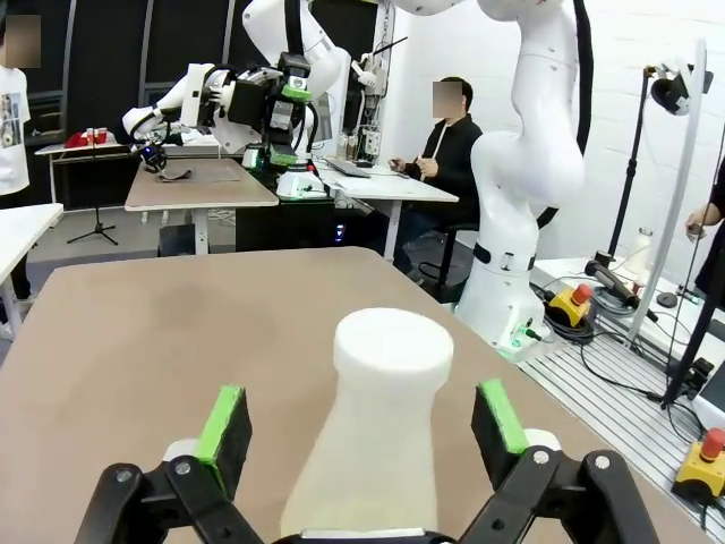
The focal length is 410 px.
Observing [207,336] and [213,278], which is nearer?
[207,336]

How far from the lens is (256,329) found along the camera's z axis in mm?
481

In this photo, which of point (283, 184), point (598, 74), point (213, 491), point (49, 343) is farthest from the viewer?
point (598, 74)

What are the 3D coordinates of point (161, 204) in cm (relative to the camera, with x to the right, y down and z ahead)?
(-72.4, -27.3, 135.2)

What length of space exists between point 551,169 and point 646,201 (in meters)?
2.16

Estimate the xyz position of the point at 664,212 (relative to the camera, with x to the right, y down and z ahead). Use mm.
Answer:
(1850, -409, 1990)

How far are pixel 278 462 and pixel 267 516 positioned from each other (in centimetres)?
5.3

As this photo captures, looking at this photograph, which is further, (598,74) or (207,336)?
(598,74)

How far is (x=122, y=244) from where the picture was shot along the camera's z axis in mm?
2919

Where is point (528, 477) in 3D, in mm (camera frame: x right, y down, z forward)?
(41, 48, 86)

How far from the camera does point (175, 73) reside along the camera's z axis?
3441 millimetres

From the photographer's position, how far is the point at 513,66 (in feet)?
9.39

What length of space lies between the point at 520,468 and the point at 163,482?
0.304 ft

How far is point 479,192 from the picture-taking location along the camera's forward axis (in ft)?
2.36

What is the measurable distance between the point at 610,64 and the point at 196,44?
3.68 metres

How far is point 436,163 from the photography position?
2296mm

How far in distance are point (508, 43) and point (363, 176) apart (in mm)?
2000

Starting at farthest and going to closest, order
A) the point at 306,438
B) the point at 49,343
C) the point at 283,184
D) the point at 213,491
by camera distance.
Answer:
the point at 283,184 → the point at 49,343 → the point at 306,438 → the point at 213,491

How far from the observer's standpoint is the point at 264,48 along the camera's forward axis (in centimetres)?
52.7

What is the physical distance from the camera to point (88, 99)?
308.2cm

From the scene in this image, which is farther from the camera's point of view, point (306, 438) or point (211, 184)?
point (211, 184)

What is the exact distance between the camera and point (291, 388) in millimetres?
390

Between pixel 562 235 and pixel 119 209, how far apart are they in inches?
162.40
